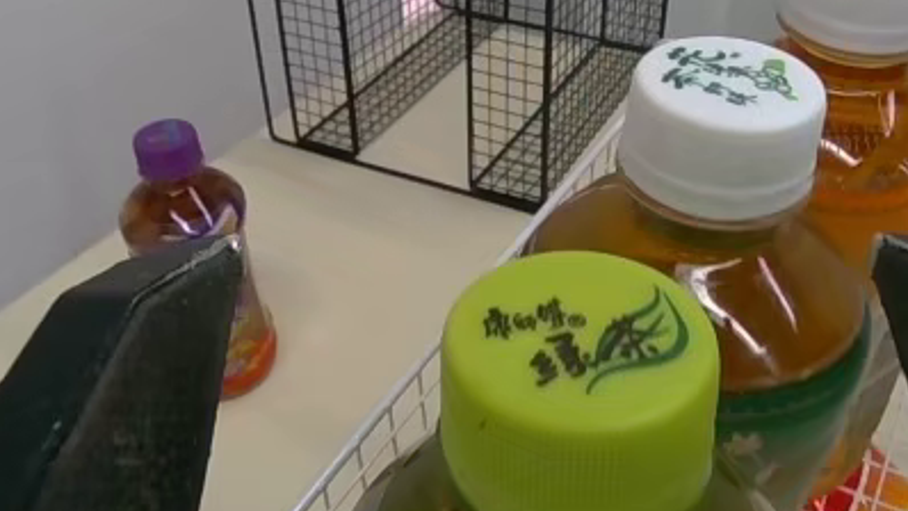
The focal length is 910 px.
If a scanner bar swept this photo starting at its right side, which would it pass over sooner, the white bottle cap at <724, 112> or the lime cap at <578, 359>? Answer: the white bottle cap
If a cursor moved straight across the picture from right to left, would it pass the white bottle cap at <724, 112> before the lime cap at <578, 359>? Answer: yes
